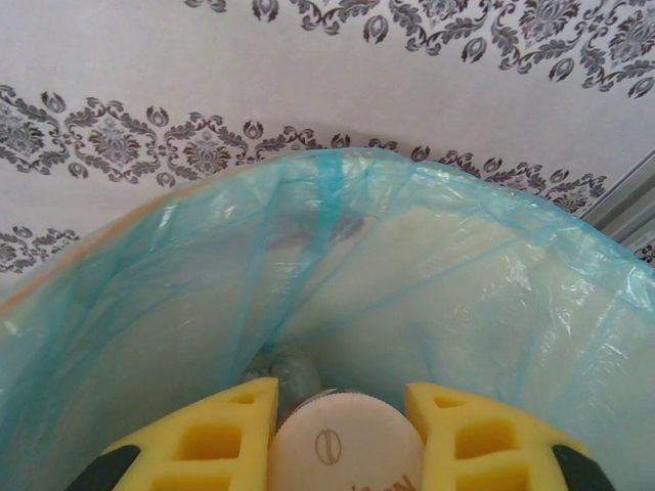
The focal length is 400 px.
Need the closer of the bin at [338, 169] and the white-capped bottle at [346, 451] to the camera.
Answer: white-capped bottle
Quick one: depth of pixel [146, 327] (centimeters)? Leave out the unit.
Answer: 14.0
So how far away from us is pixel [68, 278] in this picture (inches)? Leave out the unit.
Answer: 4.0
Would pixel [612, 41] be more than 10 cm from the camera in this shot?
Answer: yes
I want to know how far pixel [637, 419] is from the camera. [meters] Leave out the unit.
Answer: 0.177
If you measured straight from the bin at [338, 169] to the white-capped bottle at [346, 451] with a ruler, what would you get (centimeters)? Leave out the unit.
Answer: 11.4
